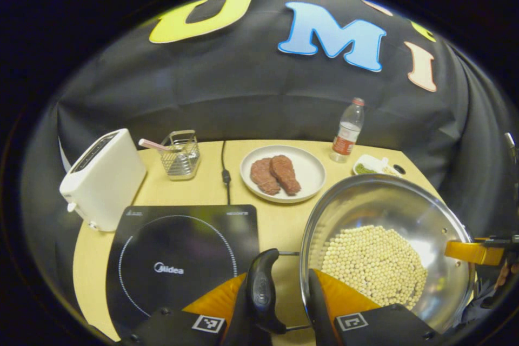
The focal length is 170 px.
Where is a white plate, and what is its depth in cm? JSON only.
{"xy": [310, 171], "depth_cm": 45.0}
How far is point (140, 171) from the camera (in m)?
0.355
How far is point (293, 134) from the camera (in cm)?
56.7
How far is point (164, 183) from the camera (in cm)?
38.8
